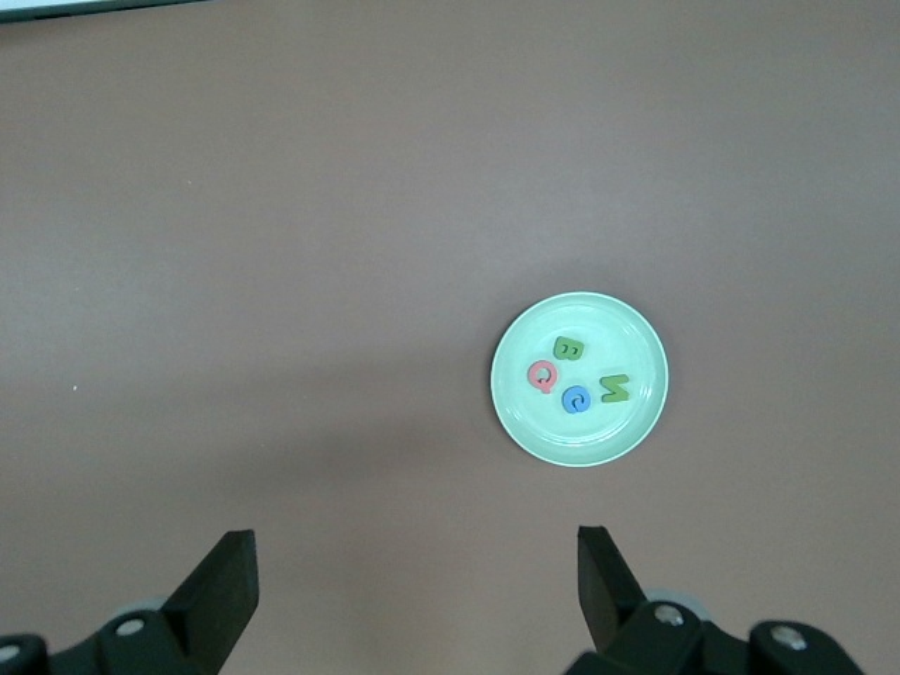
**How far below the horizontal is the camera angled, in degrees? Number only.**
85

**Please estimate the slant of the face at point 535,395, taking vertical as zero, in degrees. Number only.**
89

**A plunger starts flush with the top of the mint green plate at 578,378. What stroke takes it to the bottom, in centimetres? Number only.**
1.8

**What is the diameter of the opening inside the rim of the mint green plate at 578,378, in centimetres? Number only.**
18.5

